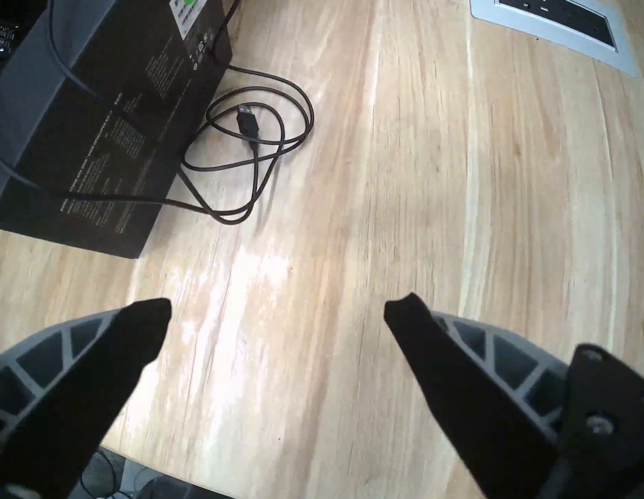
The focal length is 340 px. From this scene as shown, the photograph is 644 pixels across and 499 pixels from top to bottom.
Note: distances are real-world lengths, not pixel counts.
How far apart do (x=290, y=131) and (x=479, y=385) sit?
25.7 cm

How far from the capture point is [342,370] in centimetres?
26.5

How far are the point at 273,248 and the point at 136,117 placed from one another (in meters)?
0.141

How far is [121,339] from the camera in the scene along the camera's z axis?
81 mm

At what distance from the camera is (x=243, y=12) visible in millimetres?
298

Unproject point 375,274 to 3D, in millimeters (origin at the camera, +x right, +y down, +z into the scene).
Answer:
(43, 20, 277)

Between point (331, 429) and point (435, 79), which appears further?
point (435, 79)

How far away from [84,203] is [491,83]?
1.188ft

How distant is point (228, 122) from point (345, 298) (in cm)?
18.2

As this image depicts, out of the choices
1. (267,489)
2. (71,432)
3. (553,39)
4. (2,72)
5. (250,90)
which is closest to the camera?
(71,432)

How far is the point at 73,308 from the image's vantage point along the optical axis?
24.6 cm

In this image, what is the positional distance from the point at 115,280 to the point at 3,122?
0.525 feet

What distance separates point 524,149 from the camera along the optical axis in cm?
30.9

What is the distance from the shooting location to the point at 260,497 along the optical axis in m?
0.246

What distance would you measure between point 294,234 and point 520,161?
0.720ft

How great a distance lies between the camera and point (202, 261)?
26.3cm

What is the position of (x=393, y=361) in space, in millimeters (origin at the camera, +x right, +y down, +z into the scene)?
(57, 88, 270)

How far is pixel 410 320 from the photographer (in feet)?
0.344

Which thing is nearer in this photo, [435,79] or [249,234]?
[249,234]

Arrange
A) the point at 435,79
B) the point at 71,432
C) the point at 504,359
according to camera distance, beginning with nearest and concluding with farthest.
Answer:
the point at 71,432 → the point at 504,359 → the point at 435,79

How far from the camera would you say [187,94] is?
0.232 m

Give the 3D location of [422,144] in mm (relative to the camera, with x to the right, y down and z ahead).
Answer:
(91, -92, 297)
